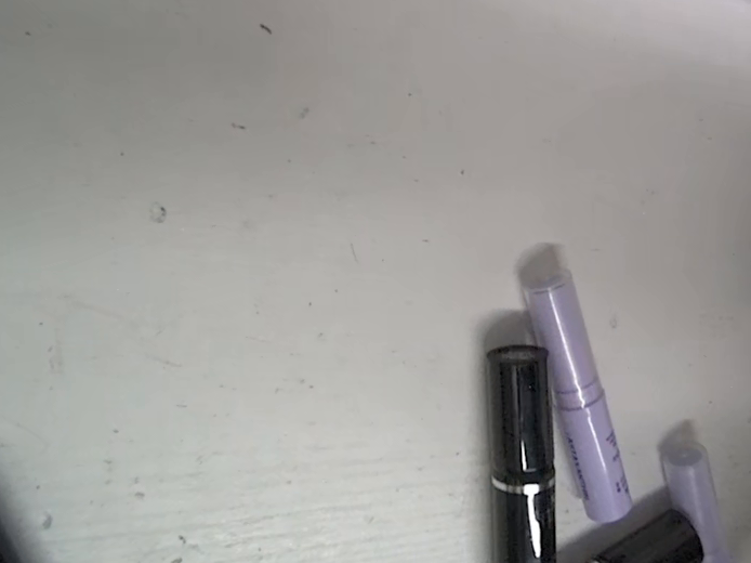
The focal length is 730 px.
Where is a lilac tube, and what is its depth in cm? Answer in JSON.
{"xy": [552, 297], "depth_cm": 23.3}
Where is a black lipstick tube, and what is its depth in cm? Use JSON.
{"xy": [516, 365], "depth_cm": 22.5}
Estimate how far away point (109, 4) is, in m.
0.183
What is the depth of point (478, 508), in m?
0.240
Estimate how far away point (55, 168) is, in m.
0.180
